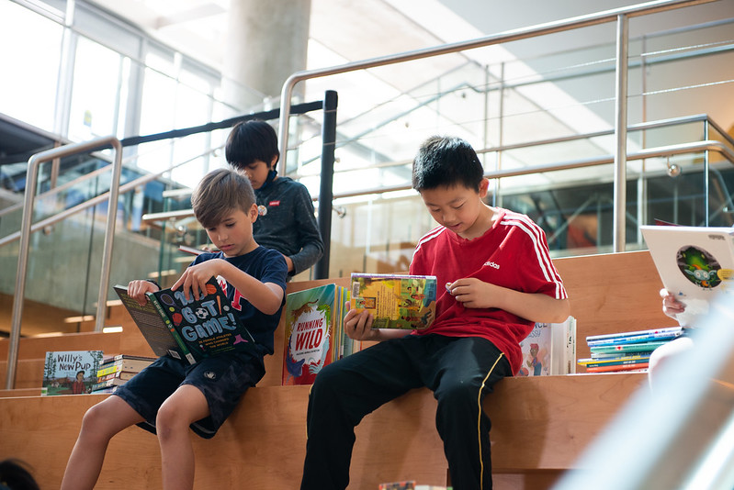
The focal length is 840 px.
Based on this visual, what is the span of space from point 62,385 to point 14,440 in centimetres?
23

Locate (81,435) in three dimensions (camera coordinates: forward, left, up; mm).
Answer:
(2260, 771, -514)

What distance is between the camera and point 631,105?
6539 mm

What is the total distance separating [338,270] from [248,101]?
9.15 feet

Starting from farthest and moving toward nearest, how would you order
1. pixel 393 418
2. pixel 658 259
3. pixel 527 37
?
pixel 527 37 > pixel 393 418 > pixel 658 259

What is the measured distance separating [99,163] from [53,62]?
1.01 m

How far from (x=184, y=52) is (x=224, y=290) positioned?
8783 millimetres

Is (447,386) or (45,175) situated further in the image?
(45,175)

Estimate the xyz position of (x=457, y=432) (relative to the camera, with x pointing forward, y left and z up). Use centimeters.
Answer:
(172, -19, -39)

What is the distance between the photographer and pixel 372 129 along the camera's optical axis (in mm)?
5242

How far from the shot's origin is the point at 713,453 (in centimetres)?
90

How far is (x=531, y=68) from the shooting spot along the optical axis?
842 cm

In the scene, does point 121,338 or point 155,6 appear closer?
point 121,338

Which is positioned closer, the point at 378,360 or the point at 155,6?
the point at 378,360

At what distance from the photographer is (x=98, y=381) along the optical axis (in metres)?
2.80

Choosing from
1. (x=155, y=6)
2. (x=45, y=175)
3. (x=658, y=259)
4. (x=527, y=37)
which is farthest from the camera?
(x=155, y=6)

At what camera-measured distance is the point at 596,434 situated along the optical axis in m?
1.79

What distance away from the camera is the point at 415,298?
2027 mm

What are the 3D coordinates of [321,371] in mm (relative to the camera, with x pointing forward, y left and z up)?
(2006, 108, -302)

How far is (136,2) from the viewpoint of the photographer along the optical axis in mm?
9578

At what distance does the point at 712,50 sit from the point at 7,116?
452 cm

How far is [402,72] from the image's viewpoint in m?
10.7

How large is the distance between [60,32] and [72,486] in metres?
4.22
